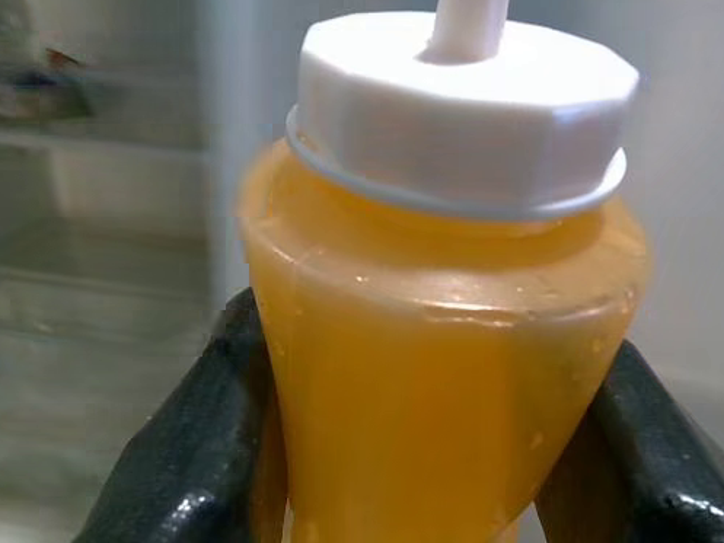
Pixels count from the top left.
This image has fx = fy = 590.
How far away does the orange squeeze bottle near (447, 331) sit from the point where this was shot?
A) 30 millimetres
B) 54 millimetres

B

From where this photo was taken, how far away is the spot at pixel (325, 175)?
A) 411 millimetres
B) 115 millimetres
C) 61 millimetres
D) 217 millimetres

C

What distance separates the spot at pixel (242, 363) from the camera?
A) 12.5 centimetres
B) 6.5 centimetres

B

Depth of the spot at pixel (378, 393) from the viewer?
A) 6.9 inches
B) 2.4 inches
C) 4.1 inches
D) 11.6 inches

B

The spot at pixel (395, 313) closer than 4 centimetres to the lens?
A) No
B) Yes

A

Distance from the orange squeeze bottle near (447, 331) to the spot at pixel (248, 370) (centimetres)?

2.3 centimetres

